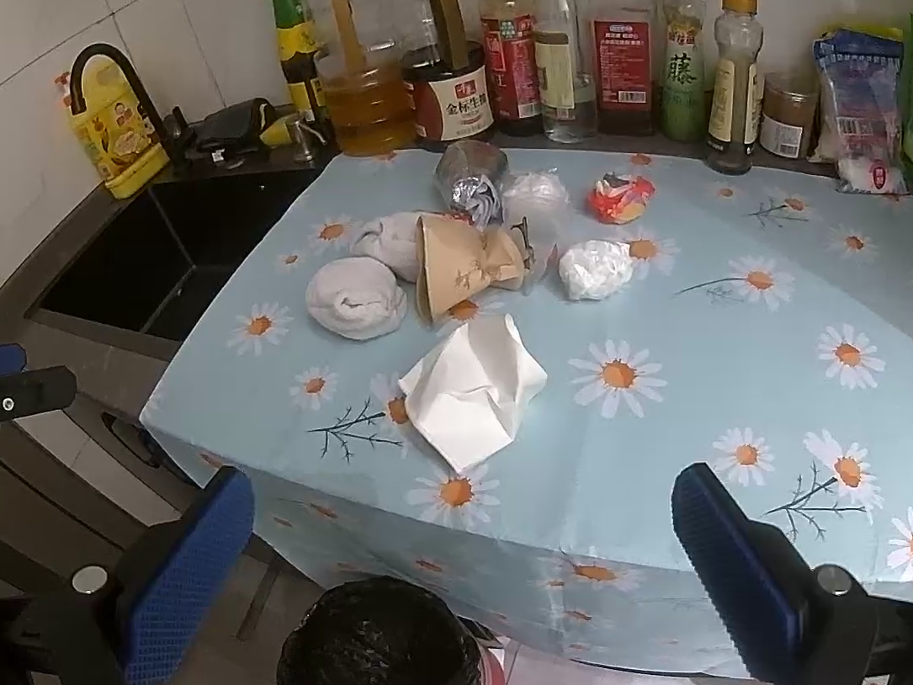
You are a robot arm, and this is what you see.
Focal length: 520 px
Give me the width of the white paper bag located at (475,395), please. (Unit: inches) 3.1
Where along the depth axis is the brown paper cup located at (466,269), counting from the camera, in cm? 36.3
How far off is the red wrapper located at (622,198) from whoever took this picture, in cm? 42.3
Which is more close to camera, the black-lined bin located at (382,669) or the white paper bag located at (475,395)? white paper bag
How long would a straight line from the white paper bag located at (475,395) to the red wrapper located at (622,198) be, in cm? 23.4
